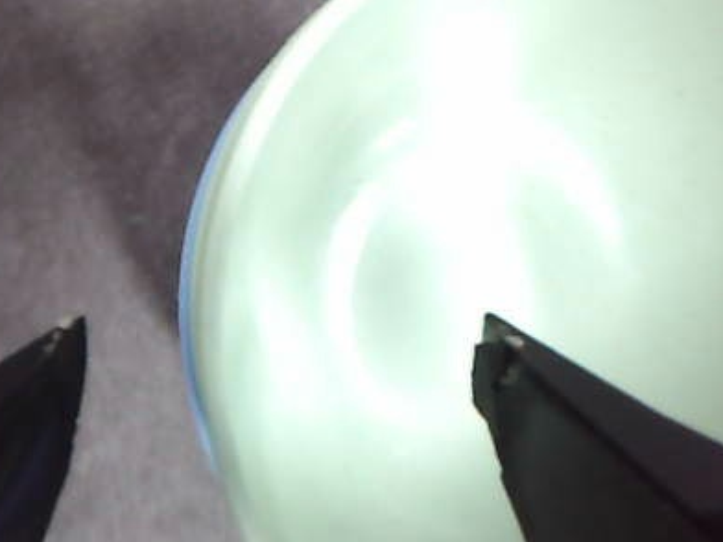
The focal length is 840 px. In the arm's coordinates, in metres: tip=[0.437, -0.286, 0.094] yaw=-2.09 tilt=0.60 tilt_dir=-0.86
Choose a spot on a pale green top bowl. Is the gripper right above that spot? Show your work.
Pale green top bowl: pixel (545, 268)
Spot straight below the gripper: (250, 346)
Gap right in the image ≈ 0.087 m
Gap up in the image ≈ 0.021 m
Image right, in the arm's axes = (cos(yaw), sin(yaw)) = (cos(-2.09), sin(-2.09)) = (-0.496, -0.868)
Image up, in the arm's axes = (-sin(yaw), cos(yaw)) = (0.868, -0.496)
Move = gap right × image right + gap up × image up = 0.087 × (-0.496, -0.868) + 0.021 × (0.868, -0.496) = (-0.025, -0.086) m
Goal = tip + move = (0.437, -0.286) + (-0.025, -0.086) = (0.412, -0.372) m
Distance to move = √((-0.025)² + (-0.086)²) = 0.090 m
Lined up (within 0.02 m)? 0.090 ≥ 0.02, so no
